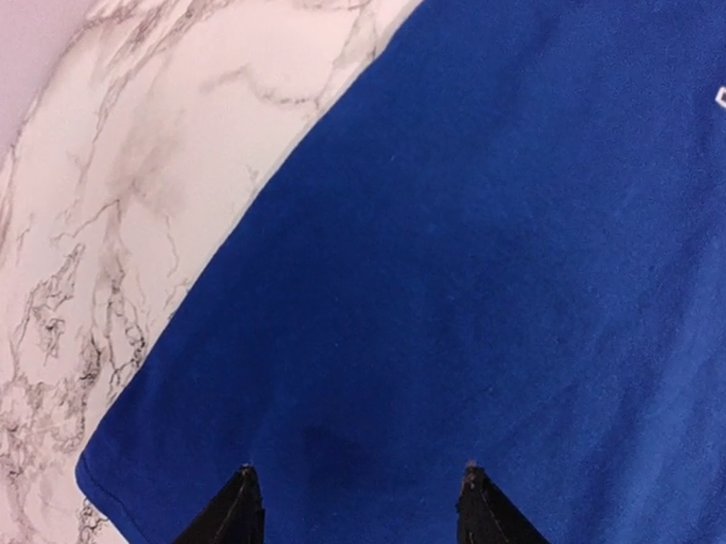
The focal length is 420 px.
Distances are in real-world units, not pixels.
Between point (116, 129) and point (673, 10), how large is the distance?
0.235 meters

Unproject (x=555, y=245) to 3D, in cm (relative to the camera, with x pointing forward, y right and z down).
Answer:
(11.2, 5.6, -0.8)

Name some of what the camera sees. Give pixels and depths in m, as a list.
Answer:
- blue cloth [485, 257]: 0.118 m

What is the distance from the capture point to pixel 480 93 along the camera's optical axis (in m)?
0.118

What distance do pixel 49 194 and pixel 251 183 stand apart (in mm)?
134

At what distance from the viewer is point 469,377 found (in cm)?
11.9

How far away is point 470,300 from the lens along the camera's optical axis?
119mm

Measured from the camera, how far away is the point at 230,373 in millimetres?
141

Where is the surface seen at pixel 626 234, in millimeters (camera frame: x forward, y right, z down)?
(106, 78, -11)

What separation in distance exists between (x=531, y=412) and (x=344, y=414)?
59mm

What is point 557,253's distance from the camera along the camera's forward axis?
112mm

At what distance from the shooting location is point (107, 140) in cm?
16.6

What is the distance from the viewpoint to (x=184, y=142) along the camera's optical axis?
152 millimetres

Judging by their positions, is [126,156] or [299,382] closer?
[299,382]

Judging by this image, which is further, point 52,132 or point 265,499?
point 52,132

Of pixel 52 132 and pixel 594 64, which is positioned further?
pixel 52 132

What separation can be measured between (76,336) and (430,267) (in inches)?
6.66

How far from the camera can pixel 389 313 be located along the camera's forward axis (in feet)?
0.412
